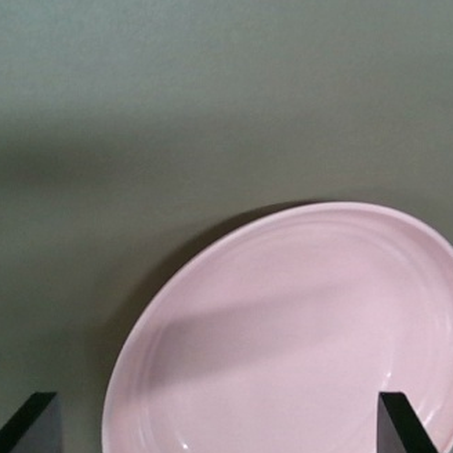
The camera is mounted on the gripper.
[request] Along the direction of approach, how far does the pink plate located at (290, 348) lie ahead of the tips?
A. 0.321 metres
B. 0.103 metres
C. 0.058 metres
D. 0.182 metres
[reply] B
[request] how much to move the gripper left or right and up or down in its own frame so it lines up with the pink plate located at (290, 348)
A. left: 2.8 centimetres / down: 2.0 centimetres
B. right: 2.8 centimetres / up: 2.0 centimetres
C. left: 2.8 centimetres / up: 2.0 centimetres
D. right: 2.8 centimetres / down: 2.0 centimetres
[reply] D
